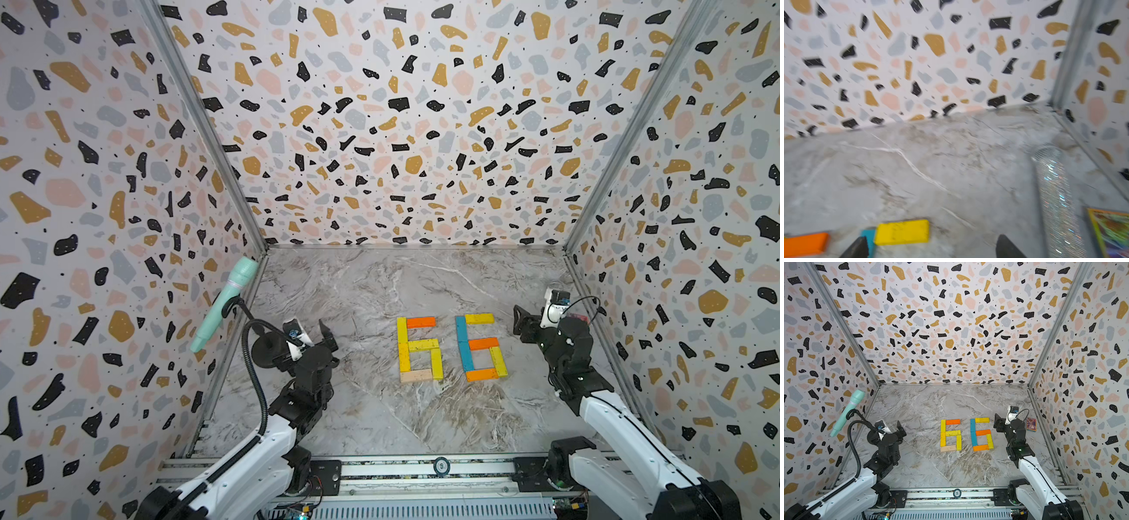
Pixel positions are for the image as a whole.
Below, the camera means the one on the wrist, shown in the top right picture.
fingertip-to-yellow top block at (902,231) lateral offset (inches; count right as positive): -2.0
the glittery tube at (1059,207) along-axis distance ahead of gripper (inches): 4.7
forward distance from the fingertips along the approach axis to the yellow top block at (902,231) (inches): 5.1
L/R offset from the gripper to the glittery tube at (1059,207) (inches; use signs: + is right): 7.1
